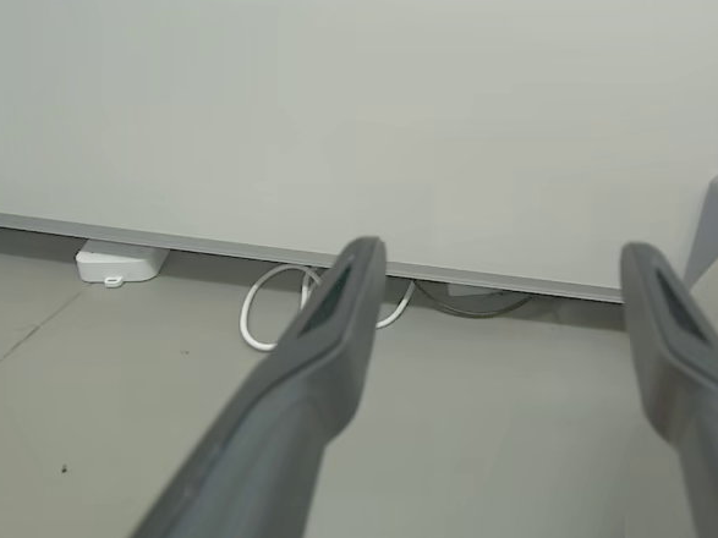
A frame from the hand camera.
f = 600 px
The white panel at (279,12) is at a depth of 59.0 centimeters.
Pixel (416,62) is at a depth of 57.5 centimeters.
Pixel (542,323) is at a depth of 73.5 centimeters.
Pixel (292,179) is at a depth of 69.9 centimeters.
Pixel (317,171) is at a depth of 68.3 centimeters.
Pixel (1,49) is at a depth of 71.4 centimeters.
